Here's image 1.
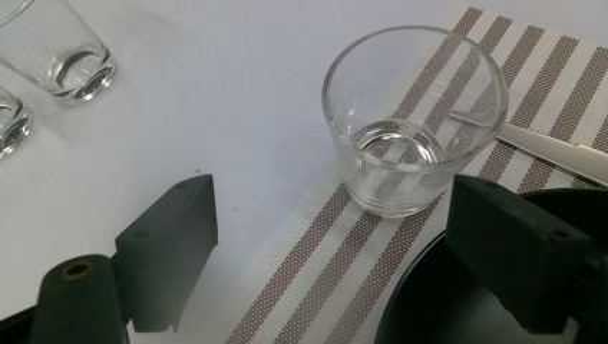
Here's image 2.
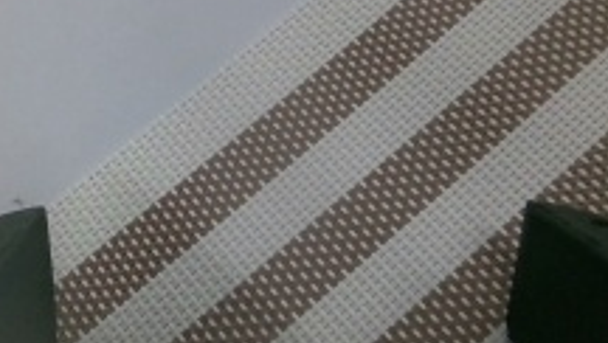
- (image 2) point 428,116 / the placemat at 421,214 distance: 20 millimeters
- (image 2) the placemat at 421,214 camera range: 114 millimeters
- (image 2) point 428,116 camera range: 121 millimeters
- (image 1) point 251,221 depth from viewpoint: 206 millimeters
